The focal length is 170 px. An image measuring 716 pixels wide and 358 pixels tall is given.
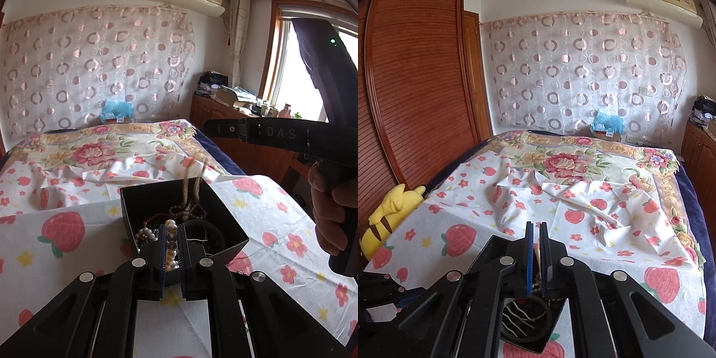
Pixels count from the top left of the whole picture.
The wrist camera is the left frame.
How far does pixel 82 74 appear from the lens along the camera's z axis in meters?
1.328

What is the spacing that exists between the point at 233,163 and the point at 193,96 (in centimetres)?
141.1

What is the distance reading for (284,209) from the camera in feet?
1.068

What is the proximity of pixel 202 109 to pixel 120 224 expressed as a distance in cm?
201.1

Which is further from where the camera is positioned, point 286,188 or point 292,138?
point 286,188

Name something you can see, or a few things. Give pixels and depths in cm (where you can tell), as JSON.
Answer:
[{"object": "bed", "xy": [35, 248], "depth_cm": 16.2}, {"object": "black box", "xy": [223, 217], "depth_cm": 22.3}, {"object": "tan cord", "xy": [186, 189]}, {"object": "pearl strand", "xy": [171, 247]}]

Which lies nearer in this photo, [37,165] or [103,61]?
[37,165]

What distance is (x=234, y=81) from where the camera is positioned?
5.733 feet

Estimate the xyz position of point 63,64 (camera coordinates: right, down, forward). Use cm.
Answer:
(-117.2, -122.0, 113.6)

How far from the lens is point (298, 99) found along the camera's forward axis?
1.327m

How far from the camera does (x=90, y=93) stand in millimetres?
1509

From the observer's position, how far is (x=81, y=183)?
0.665 meters

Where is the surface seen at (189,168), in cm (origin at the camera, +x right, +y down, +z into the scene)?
(5.1, -4.8, 78.8)

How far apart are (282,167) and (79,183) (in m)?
1.384

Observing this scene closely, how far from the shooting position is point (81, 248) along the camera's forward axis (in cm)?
18.8

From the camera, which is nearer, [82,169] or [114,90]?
[82,169]

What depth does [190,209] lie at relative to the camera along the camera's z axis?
25.2 cm

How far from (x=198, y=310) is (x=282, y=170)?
1334 millimetres
